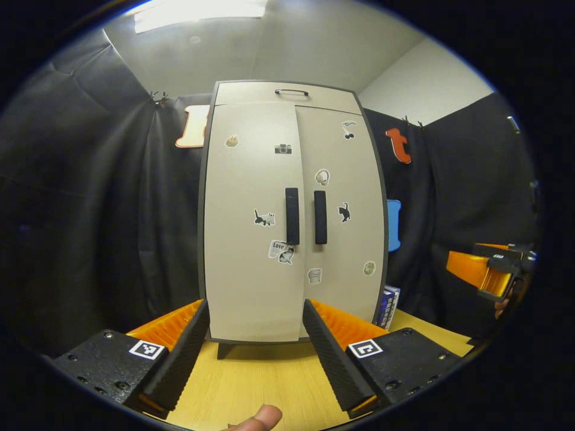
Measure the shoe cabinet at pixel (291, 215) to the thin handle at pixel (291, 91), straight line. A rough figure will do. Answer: 52 cm
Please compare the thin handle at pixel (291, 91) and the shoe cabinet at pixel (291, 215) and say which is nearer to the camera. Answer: The shoe cabinet
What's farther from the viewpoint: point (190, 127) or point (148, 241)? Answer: Point (190, 127)
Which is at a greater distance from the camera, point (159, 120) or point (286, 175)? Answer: Point (159, 120)
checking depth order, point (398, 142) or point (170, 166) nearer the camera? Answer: Point (170, 166)
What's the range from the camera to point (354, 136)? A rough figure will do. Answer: 56 cm
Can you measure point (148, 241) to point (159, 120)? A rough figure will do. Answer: 78 cm
